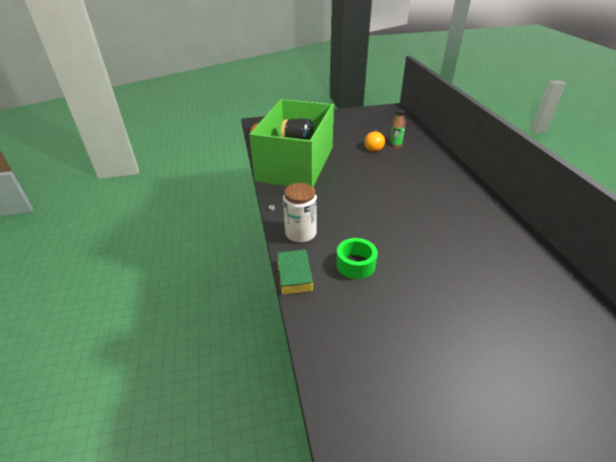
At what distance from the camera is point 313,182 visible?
1275 mm

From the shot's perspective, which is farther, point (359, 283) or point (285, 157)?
point (285, 157)

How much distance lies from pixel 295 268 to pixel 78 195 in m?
2.077

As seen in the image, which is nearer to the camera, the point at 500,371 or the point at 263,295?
the point at 500,371

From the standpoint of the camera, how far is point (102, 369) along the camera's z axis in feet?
4.962

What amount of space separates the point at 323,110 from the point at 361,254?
63.2 cm

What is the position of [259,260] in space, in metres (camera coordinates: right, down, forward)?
(-0.246, 0.149, 1.973)

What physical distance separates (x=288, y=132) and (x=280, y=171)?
0.153 m

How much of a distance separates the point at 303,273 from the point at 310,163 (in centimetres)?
42.0

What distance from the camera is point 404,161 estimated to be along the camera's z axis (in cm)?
140.7

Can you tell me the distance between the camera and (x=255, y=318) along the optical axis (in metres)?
1.694

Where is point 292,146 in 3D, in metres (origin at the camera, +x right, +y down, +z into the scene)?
(-0.049, -0.258, 1.193)

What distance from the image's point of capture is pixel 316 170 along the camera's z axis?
1288 millimetres

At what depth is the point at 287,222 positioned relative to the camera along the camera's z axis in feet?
3.414

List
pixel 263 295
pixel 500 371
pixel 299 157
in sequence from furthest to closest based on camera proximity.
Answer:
pixel 263 295 > pixel 299 157 > pixel 500 371

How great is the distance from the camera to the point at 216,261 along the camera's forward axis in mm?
1971

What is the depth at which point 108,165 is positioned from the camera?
2.543 metres

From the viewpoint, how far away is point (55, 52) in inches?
82.40

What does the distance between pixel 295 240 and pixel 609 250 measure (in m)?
0.743

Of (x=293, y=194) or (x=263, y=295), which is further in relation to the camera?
(x=263, y=295)

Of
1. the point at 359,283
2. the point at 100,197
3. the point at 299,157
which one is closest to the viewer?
the point at 359,283

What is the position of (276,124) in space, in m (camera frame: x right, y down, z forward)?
(-0.114, -0.386, 1.414)

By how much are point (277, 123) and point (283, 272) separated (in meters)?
0.695
